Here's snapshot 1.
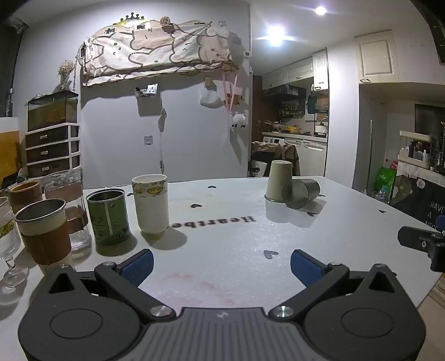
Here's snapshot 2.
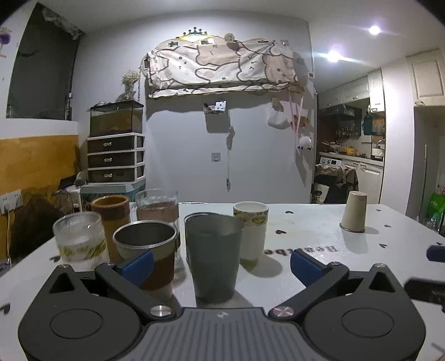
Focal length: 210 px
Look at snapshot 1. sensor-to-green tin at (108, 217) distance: 303 mm.
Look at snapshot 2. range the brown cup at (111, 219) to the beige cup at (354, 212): 566 mm.
